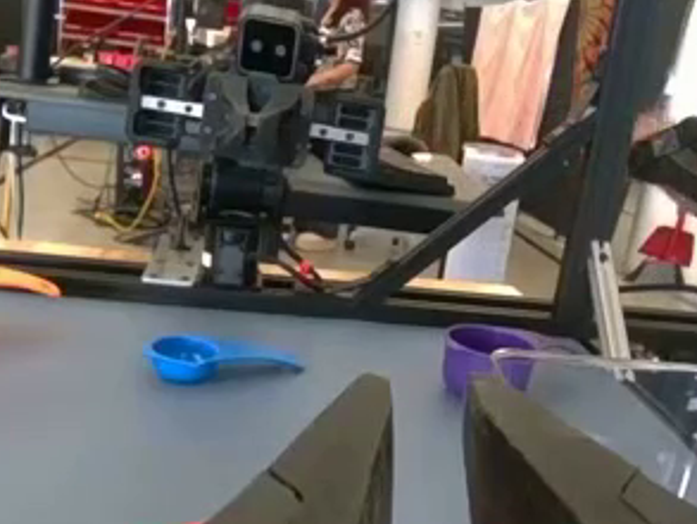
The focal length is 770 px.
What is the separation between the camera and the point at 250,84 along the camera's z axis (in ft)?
1.87

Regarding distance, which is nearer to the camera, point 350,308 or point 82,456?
point 82,456

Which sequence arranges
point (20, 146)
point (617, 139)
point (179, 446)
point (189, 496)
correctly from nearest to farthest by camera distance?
point (189, 496), point (179, 446), point (617, 139), point (20, 146)

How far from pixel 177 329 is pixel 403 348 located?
205mm

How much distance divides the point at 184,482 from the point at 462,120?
3.68m

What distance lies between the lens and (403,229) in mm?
1152

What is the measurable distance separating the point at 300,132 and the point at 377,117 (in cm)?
6.6

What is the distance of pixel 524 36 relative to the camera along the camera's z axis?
4.67 m

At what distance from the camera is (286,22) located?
57.4 cm

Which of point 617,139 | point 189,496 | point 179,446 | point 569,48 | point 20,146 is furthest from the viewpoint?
point 569,48

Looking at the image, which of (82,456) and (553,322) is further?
(553,322)

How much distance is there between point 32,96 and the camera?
112.3 centimetres

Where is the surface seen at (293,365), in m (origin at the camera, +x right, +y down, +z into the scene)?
(-0.044, 0.084, 0.626)

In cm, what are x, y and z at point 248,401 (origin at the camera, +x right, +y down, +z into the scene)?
(-7.3, 10.2, 56.7)

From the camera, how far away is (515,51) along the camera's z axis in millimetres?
4701

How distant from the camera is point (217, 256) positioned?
76.3cm

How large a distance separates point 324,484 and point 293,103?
51.1 centimetres

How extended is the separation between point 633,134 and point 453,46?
425.6 centimetres

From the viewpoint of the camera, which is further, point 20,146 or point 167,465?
point 20,146

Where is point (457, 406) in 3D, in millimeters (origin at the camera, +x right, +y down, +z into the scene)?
(85, 112, 599)

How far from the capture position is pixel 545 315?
81.7 centimetres

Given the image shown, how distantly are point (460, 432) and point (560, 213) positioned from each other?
0.33m

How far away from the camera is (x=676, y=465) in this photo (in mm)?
548
